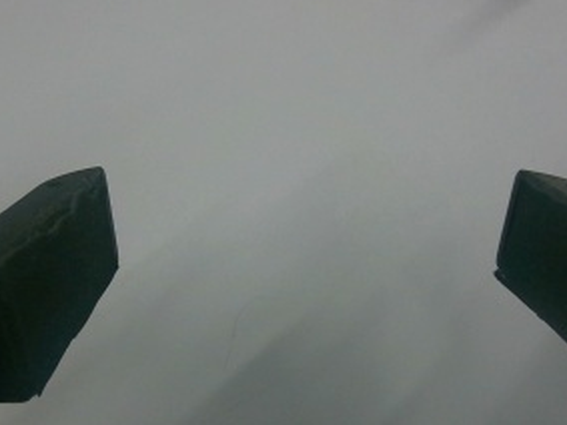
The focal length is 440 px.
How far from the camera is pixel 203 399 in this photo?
4.74 inches

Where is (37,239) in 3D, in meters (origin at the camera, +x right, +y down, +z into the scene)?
(-0.039, 0.004, 0.068)

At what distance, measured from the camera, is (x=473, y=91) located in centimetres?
18.7

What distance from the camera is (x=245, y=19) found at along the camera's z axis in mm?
239

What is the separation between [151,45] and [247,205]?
0.127 m

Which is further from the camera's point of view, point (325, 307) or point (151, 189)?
point (151, 189)

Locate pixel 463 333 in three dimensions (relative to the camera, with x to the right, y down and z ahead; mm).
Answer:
(52, 35, 126)

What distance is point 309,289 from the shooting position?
0.454 feet

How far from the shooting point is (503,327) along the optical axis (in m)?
0.126

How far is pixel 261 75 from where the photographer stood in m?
0.207

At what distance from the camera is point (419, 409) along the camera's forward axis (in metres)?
0.115

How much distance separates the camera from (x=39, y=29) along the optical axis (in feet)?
0.833

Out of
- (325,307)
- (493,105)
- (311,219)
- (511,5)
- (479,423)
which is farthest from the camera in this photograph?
(511,5)

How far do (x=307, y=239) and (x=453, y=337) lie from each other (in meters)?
0.054

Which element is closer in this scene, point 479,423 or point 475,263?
point 479,423

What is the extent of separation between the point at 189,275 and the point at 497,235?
0.103 m

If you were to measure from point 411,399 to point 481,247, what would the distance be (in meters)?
0.055

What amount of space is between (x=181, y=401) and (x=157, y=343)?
0.065 ft

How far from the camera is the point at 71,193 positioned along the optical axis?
0.081m

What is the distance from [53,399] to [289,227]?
89 millimetres

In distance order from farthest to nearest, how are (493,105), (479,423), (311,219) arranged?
(493,105) → (311,219) → (479,423)

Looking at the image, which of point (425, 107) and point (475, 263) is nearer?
point (475, 263)

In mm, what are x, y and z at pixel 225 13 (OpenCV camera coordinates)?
(-33, -113, 245)
